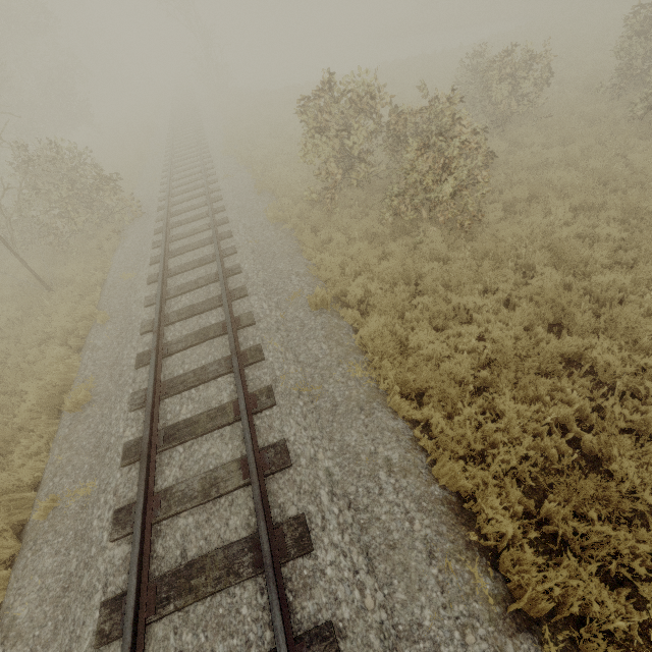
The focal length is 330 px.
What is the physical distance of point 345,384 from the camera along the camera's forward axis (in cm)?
540

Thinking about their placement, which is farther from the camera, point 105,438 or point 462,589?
point 105,438

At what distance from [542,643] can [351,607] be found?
1.91 m

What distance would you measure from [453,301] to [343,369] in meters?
2.58

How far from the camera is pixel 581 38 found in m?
19.7

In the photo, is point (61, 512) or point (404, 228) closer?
point (61, 512)

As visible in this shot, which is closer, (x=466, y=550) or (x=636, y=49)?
(x=466, y=550)

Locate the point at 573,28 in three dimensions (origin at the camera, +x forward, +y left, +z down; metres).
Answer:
(21.30, -16.14, -19.47)

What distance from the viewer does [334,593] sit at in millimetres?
3424

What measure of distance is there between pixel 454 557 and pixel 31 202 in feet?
49.2

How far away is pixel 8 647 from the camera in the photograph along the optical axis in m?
3.81

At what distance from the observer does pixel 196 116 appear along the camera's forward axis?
969 inches

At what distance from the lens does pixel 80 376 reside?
6.91 meters

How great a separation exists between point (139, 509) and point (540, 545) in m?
5.01

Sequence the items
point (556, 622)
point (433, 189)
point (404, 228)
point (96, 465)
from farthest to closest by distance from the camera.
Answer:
point (404, 228) → point (433, 189) → point (96, 465) → point (556, 622)

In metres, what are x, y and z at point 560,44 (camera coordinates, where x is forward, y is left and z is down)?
(19.44, -14.00, -16.80)

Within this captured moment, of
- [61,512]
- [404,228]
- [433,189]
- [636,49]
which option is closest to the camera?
[61,512]

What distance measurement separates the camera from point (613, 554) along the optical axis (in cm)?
343

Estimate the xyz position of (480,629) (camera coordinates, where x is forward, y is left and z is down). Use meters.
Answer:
(3.15, -1.49, 2.93)

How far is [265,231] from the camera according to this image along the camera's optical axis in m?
9.77
